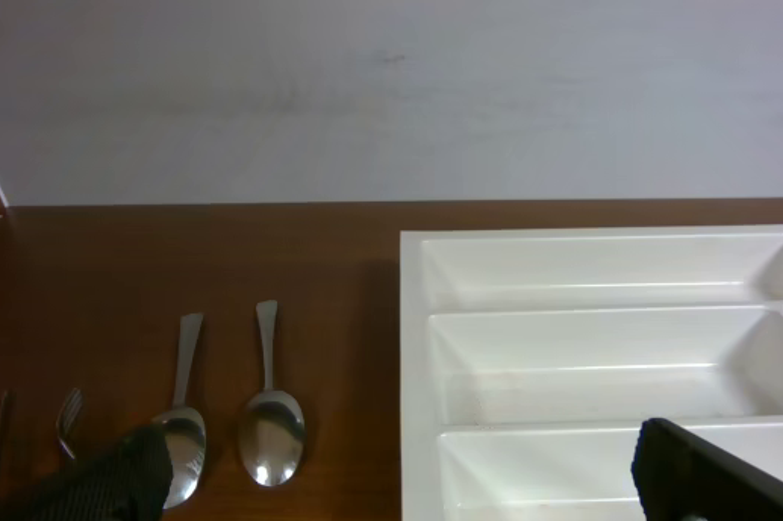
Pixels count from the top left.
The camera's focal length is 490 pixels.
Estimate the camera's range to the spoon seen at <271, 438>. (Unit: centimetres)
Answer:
29.5 centimeters.
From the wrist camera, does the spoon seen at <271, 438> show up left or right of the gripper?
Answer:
Left.
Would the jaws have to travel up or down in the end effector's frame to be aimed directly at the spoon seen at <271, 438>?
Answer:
Down.
